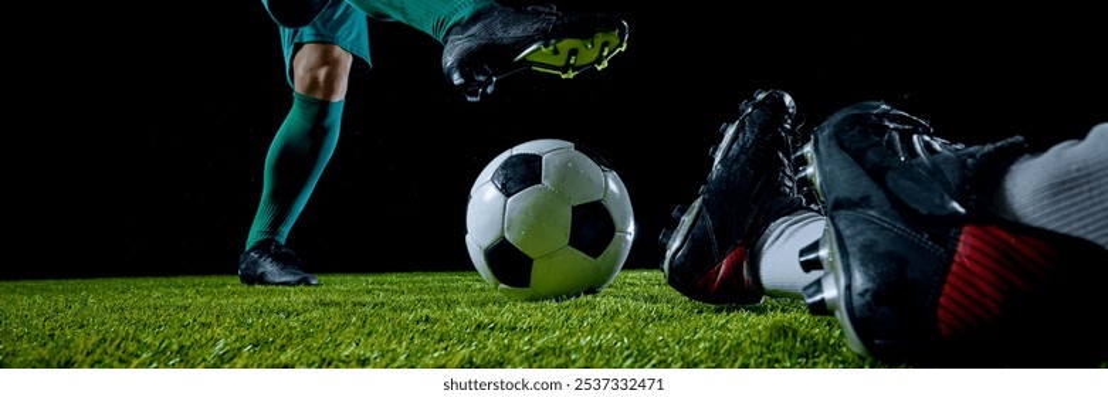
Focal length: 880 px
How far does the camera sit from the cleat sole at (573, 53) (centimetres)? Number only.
106.2

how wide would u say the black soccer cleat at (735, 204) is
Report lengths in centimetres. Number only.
9.3

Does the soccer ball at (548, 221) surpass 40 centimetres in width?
No

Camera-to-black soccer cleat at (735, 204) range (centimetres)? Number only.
97.7

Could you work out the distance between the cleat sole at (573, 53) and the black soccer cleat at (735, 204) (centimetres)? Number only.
27.0

